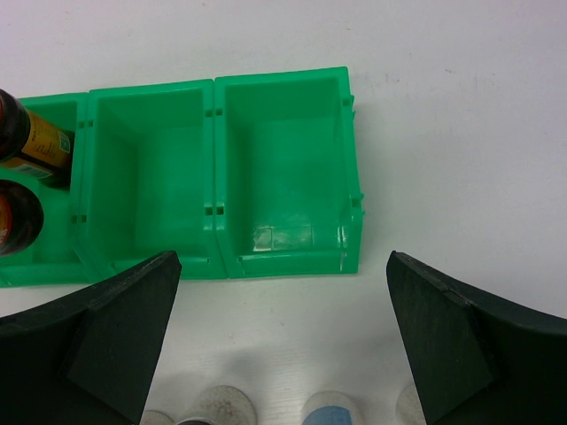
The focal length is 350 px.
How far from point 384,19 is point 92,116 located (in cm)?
33.0

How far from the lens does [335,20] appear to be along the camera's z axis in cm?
40.2

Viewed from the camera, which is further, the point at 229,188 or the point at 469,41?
the point at 469,41

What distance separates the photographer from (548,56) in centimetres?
36.9

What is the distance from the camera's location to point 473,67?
1.231 ft

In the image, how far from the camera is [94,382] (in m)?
0.086

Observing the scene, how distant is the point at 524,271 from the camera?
0.332m

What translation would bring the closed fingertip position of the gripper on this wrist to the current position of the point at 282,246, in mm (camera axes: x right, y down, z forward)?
(2, 15, 208)

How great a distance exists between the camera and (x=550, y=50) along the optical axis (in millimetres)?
371

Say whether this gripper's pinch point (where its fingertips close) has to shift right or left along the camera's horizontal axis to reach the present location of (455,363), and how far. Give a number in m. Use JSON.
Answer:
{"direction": "right", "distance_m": 0.045}

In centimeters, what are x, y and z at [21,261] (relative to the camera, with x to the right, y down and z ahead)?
(-27.3, 5.3, 36.4)

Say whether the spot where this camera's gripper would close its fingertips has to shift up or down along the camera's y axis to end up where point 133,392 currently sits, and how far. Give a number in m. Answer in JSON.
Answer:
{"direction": "down", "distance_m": 0.035}

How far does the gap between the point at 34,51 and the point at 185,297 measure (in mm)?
366

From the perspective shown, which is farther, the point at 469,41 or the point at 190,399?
the point at 469,41

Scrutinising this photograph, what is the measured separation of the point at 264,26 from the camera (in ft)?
1.344

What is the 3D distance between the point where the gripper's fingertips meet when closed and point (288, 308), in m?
0.212

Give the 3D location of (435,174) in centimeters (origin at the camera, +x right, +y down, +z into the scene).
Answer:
(16.0, -3.7, 35.8)

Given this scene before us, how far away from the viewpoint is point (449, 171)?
1.170 feet

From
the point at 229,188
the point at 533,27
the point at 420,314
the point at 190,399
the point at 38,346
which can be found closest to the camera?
the point at 38,346

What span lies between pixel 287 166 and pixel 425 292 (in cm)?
27.8

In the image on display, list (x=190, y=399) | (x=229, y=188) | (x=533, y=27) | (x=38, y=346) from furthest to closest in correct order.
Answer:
(x=533, y=27)
(x=190, y=399)
(x=229, y=188)
(x=38, y=346)

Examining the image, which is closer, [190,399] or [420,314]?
[420,314]

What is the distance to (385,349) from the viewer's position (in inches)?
13.02

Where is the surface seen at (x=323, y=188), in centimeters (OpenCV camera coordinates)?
(4.5, -2.4, 36.4)

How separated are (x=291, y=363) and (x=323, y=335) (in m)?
0.042

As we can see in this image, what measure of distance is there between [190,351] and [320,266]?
15.9 cm

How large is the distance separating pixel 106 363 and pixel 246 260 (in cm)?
22.1
